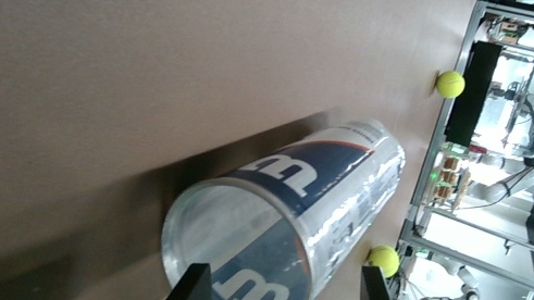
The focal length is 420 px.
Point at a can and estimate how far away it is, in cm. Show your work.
Pixel: (273, 224)
Edge pixels: (229, 172), (341, 260)
Size in the image = √((341 - 229)² + (260 - 172)²) = 142 px
True size ≈ 6.8 cm
Depth = focal length · true size / size in the image = 420 · 6.8 / 142 = 20.1 cm
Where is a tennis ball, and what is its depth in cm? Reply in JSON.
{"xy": [385, 257], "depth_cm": 89.7}
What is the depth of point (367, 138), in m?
0.294
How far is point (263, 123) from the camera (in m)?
0.254
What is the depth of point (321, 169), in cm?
22.0
